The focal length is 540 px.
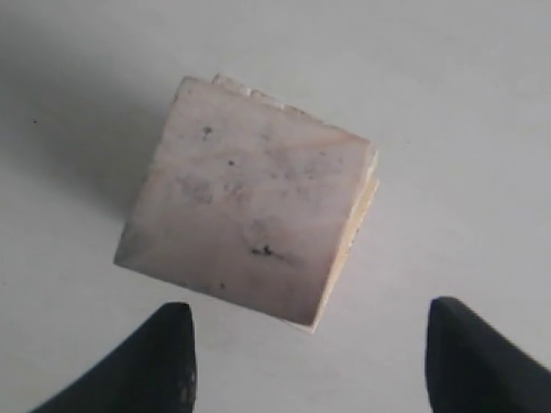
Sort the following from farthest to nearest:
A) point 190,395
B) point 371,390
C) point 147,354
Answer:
point 371,390
point 190,395
point 147,354

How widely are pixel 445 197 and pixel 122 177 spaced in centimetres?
20.1

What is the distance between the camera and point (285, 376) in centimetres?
33.0

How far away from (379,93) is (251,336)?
171mm

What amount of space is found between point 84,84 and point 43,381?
17.9cm

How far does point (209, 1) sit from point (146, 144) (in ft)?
0.326

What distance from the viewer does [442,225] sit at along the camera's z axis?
13.21 inches

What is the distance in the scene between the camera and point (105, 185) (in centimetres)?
33.7

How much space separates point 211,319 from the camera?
1.091 feet

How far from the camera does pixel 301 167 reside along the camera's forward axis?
0.348ft

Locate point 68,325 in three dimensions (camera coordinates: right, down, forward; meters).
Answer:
(-0.122, 0.070, 0.333)

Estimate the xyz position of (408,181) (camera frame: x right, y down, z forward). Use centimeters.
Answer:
(8.4, -1.6, 33.7)

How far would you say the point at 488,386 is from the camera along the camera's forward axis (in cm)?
8.5

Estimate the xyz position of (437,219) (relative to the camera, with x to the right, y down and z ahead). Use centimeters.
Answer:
(10.1, 0.8, 33.6)

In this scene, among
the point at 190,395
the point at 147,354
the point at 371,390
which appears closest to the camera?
the point at 147,354

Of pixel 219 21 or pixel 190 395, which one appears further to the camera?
pixel 219 21

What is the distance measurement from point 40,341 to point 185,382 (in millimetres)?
255

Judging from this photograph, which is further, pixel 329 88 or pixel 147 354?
pixel 329 88

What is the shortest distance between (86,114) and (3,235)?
0.285 feet

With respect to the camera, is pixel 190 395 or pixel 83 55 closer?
pixel 190 395

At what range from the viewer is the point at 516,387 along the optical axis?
80 mm

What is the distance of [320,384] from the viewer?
1.080 ft

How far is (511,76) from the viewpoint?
0.342 m
